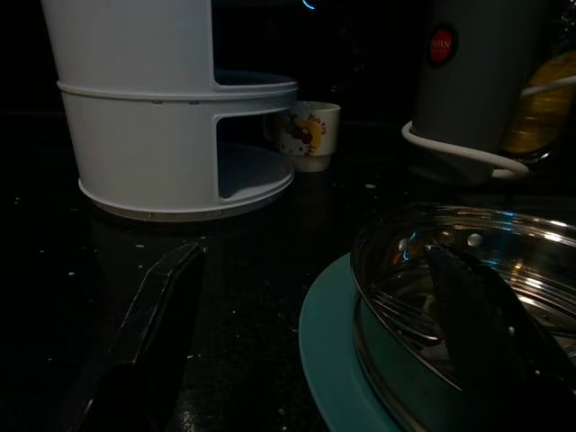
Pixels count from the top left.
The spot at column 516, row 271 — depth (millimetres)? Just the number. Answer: 205
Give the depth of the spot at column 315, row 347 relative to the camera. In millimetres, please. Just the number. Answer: 184
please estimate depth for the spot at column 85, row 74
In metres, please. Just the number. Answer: 0.30
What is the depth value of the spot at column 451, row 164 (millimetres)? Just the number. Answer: 448
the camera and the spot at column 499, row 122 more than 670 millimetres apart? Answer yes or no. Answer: No.
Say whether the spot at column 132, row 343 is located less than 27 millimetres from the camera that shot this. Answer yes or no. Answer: No.
